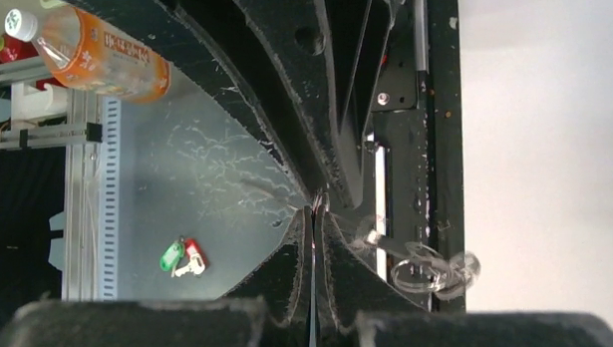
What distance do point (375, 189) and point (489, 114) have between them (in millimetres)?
146

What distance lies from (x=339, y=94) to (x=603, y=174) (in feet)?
1.21

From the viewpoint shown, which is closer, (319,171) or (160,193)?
(319,171)

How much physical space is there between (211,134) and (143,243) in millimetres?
196

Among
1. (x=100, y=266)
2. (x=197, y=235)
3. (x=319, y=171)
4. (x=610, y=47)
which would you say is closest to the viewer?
(x=319, y=171)

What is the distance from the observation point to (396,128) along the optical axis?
479 millimetres

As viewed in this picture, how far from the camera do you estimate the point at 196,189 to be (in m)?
0.59

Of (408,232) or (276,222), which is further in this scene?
(276,222)

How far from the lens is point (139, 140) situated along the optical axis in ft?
2.11

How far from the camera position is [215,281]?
0.57 meters

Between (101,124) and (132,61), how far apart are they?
0.576 feet

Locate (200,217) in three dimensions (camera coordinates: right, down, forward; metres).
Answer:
(-0.143, 0.060, 0.588)

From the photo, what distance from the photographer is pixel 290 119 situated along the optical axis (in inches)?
5.69

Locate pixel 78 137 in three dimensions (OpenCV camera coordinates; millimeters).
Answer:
(-354, -57, 672)

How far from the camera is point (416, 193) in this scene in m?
0.47

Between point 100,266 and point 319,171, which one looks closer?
point 319,171

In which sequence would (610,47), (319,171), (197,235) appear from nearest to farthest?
(319,171)
(610,47)
(197,235)

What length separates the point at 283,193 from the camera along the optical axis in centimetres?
53.3

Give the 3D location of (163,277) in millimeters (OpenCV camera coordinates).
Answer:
(-200, 146, 611)

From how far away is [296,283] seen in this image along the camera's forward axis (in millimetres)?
83

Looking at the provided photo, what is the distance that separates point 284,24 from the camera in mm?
106

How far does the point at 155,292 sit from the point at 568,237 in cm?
52.3

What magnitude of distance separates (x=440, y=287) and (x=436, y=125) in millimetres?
175
